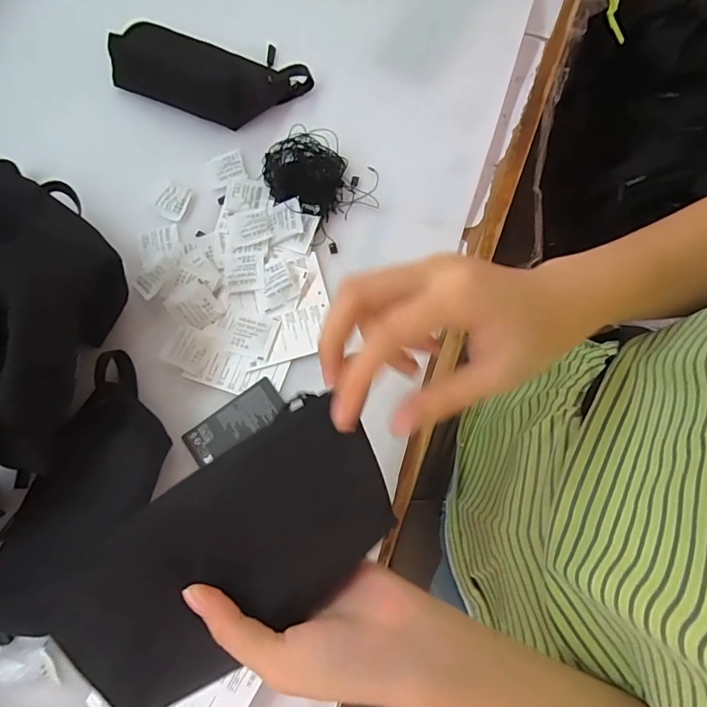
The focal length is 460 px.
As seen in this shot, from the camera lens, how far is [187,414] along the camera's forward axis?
1.319 feet

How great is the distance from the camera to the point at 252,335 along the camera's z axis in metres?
0.415

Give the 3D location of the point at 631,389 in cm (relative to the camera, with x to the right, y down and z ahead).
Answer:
(17.4, 2.2, 28.6)

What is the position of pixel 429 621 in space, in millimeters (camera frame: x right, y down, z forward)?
(38, 134, 228)

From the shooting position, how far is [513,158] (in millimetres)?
469

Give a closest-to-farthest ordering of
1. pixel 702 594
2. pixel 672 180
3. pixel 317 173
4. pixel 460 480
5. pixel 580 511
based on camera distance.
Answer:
pixel 702 594 < pixel 580 511 < pixel 460 480 < pixel 317 173 < pixel 672 180

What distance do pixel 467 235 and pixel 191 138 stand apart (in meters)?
0.307

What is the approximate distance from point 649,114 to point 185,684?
941 millimetres

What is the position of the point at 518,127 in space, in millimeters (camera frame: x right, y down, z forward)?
(176, -241, 488)

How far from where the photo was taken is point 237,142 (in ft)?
1.564

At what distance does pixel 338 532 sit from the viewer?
0.809ft

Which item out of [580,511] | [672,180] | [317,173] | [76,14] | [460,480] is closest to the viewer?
[580,511]

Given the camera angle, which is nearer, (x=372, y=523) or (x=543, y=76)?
(x=372, y=523)

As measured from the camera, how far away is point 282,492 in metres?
0.254

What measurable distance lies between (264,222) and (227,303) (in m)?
0.089

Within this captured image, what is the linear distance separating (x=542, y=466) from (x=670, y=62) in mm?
769

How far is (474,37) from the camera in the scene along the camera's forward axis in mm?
534

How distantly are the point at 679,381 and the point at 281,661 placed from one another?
25.2cm

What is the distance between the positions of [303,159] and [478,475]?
337 mm

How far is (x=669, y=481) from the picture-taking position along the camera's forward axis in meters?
0.242

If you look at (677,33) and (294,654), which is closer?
(294,654)

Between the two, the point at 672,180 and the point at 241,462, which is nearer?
the point at 241,462

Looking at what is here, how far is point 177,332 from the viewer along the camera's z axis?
0.417m
